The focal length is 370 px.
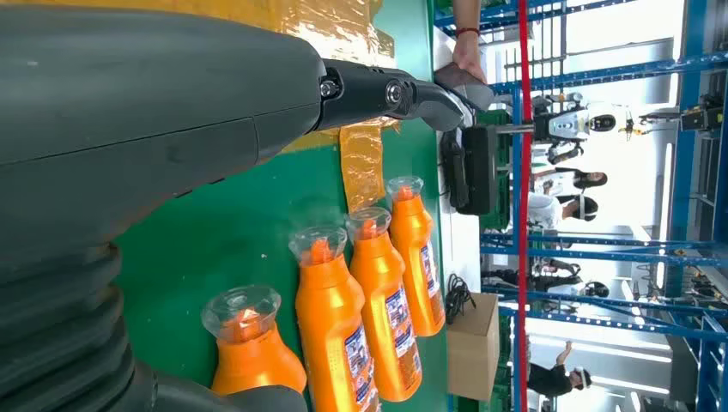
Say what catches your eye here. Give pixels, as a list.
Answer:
- clear caps [242,308]

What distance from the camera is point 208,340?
12.32 inches

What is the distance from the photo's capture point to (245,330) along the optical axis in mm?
300

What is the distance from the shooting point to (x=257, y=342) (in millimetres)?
306

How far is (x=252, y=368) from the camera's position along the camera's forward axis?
0.996 ft

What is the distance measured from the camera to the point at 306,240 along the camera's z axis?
40.4cm
